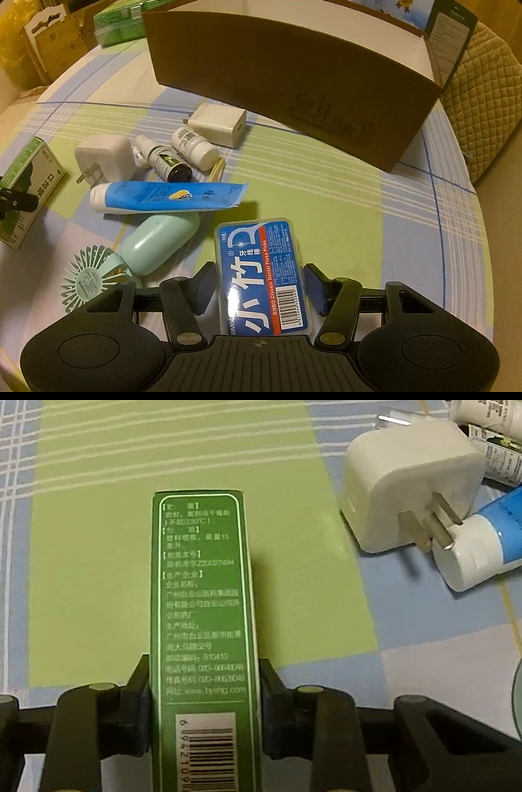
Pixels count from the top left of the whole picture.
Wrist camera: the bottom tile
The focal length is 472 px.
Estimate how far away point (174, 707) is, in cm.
11.8
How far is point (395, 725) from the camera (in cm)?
9.0
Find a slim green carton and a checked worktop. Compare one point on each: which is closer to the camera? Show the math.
Slim green carton: at (204, 607), depth ~ 13.1 cm
Checked worktop: at (105, 437), depth ~ 23.9 cm
Comparison: 13.1 < 23.9
Answer: slim green carton
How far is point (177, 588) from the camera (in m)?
0.133
